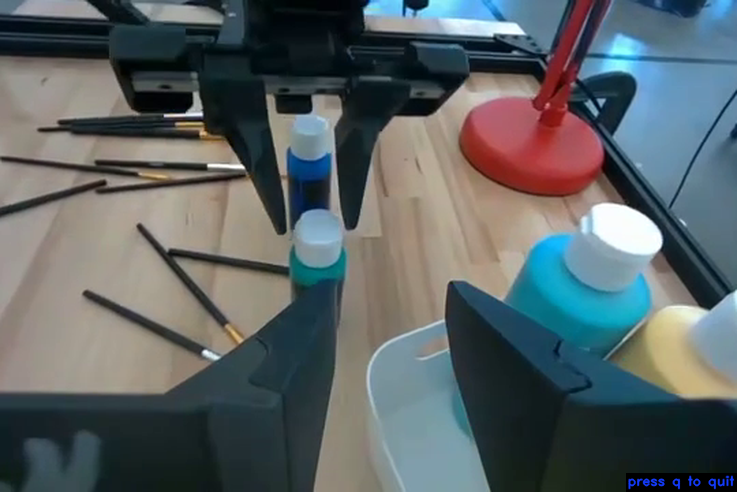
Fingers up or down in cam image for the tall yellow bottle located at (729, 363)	Down.
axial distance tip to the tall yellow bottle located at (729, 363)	0.024 metres.
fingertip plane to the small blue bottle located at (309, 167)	0.224 metres.
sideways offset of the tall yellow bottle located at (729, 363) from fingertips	Right 0.110 metres.
